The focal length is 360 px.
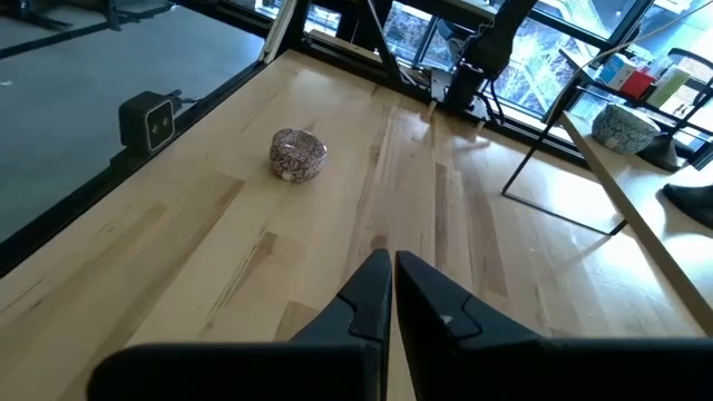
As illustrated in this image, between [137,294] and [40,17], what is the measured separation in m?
2.649

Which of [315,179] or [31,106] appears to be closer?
[315,179]

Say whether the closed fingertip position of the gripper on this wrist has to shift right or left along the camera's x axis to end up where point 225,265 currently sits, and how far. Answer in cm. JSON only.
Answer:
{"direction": "left", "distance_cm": 13.1}

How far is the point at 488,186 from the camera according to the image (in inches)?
22.75

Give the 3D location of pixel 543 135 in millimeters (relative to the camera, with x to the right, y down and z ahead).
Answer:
(260, -96, 525)

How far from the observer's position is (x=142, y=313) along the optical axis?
26.3cm

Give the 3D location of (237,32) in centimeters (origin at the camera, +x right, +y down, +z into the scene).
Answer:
(-24.6, -32.8, 70.0)

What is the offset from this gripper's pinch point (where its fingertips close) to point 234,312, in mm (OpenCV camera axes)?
(-114, 70, 178)

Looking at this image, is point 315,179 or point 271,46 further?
point 271,46

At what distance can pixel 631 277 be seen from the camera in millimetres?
517

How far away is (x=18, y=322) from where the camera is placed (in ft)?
0.770

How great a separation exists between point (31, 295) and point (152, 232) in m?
0.088

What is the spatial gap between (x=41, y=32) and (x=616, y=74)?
3.241m

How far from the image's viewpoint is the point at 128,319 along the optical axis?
0.257 metres

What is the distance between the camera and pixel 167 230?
320mm

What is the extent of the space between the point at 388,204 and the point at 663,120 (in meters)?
2.925

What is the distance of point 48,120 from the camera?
1.461 meters

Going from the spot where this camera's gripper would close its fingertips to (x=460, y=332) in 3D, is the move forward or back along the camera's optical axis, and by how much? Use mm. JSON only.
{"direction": "back", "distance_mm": 49}

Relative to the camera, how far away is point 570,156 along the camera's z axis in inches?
30.55

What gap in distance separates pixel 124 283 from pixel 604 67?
9.222 ft

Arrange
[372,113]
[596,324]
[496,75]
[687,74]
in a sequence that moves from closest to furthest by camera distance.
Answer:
[596,324]
[372,113]
[496,75]
[687,74]

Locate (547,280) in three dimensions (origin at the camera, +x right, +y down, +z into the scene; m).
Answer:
(0.229, 0.098, 0.449)

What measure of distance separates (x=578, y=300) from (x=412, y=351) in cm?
44.3

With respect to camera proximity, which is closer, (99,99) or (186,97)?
(186,97)

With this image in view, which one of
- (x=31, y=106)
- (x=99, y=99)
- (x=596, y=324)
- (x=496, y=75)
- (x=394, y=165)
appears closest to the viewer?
(x=596, y=324)

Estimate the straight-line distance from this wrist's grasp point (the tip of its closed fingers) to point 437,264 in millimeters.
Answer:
308

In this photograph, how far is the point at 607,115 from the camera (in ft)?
1.380
